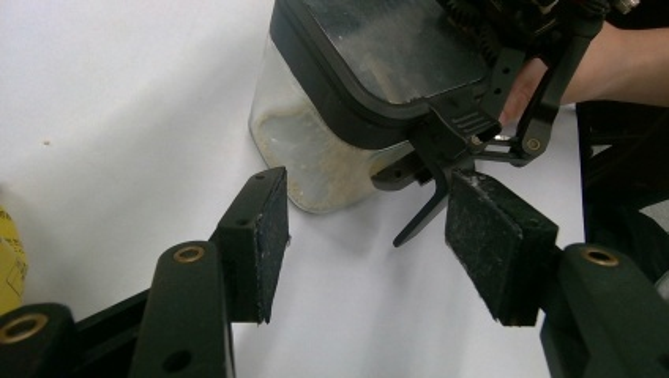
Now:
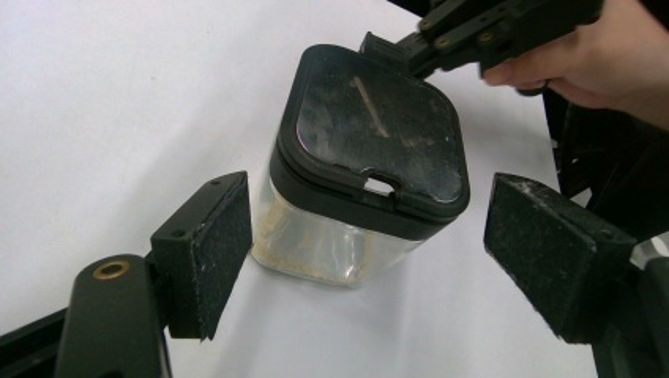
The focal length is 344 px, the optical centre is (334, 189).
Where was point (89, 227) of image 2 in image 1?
[158, 78]
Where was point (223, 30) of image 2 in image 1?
out of view
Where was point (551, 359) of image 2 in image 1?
hidden
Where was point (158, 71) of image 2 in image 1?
out of view
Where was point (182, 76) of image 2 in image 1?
out of view
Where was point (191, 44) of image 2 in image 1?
out of view
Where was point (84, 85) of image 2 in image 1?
out of view
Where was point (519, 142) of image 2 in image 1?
hidden
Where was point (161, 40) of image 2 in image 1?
out of view
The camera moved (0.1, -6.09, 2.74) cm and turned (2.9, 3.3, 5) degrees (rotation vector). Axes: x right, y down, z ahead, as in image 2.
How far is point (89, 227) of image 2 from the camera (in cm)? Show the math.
In image 1: (158, 78)
Lens distortion: small
Corrected for the turn = (158, 78) rotated by (-2.9, -3.3, -5) degrees = (126, 110)
Shift in y = 110 - 227 = -117 px
Pixels from centre = 110 - 189 = -79 px
Depth = (focal length * move down - pixels from centre * move ahead) / shift = (344 * (-6.09) - (-79) * 2.74) / (-117) = (-2094.96 - (-216.46)) / (-117) = -1878.5 / (-117) = 16.1 cm
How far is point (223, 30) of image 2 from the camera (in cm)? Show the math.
In image 1: out of view, so can't triangulate
Estimated depth ~ 26.0 cm
